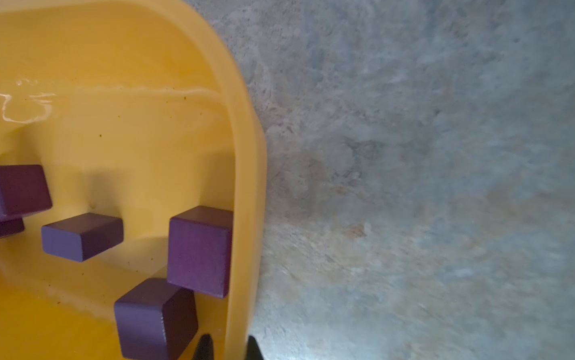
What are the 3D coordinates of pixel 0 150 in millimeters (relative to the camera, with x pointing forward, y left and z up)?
(150, 194, 20)

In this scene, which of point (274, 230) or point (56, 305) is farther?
point (56, 305)

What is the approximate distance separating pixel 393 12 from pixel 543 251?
9.3cm

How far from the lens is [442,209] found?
0.371ft

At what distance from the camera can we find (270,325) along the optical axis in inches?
4.91

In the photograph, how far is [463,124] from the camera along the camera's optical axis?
0.111m

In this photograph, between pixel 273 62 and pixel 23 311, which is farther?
pixel 23 311

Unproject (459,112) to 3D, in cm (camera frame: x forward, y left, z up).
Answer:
(11.0, -5.8, 2.2)

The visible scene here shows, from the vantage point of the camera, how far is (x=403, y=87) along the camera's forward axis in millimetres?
112

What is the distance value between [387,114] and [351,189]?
0.029 metres

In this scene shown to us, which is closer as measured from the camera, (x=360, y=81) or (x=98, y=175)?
(x=360, y=81)

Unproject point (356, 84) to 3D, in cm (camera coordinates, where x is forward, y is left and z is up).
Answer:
(11.4, -2.5, 3.4)

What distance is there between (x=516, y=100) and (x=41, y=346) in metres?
0.237

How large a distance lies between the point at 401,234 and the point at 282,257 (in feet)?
0.159

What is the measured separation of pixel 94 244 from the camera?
125mm

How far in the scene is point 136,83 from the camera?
0.413 feet

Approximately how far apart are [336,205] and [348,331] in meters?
0.051

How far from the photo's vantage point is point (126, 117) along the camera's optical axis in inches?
5.16

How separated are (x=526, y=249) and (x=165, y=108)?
0.499 feet

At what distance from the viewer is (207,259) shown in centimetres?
10.9

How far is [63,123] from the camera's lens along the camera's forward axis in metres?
0.140
